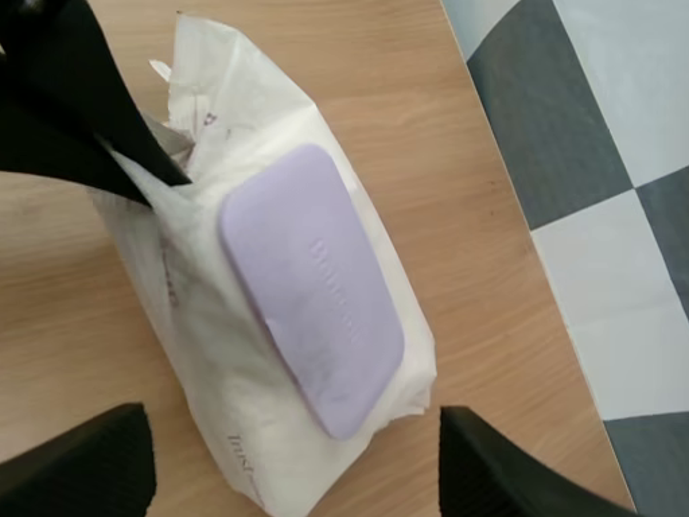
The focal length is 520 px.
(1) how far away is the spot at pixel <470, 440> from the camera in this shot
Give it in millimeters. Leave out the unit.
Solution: 93
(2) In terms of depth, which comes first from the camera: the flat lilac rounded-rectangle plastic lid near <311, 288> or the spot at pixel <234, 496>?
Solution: flat lilac rounded-rectangle plastic lid near <311, 288>
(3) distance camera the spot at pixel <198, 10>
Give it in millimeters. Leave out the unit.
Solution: 331
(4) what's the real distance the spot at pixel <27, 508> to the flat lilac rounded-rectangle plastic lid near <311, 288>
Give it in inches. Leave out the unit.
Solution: 5.2
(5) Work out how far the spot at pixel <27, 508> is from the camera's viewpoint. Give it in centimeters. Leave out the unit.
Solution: 7.2
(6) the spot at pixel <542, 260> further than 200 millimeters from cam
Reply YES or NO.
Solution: YES
